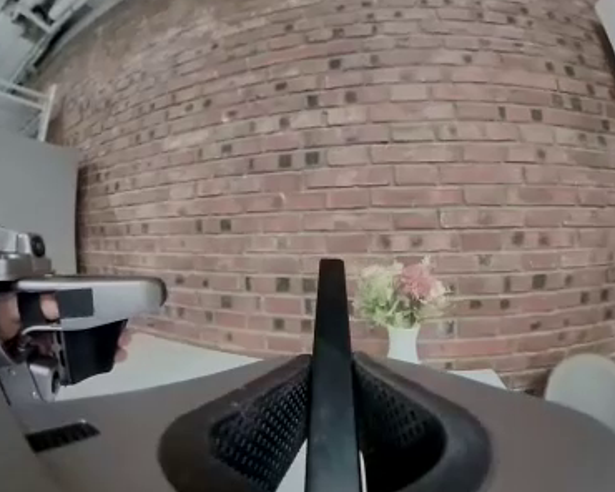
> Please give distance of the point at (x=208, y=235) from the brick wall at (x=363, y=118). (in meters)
0.605 m
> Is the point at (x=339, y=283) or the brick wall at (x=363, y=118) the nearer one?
the point at (x=339, y=283)
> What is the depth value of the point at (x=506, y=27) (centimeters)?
49.9 cm
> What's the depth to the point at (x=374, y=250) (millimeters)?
666 mm
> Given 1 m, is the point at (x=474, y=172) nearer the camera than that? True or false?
true
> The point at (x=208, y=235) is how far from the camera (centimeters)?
81.3 cm
